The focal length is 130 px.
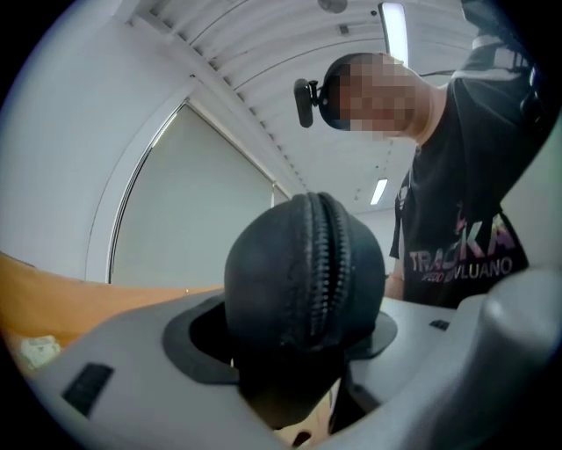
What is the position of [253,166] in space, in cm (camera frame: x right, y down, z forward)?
(-42.3, -85.3, 187.9)

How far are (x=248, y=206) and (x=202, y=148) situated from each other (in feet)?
2.75

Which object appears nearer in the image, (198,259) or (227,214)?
(198,259)

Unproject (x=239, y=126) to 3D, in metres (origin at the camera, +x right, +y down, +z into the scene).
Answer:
(-0.513, -1.182, 1.358)

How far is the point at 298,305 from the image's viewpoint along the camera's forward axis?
6.7 centimetres

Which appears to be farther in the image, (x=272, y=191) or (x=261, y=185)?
(x=272, y=191)

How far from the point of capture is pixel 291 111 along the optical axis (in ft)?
4.63

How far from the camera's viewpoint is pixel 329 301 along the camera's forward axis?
0.218 ft

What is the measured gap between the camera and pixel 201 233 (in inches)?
38.48

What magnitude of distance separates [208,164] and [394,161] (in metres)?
3.16

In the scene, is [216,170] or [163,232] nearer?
[163,232]

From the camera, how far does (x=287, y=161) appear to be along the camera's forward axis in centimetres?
232.4

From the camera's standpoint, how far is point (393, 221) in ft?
11.20

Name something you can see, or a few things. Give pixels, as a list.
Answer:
- zipper [320,264]

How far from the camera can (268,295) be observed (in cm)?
7.1

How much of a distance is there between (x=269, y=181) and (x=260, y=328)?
233.9 cm

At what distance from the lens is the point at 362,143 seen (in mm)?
1809

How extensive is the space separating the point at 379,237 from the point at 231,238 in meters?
4.08
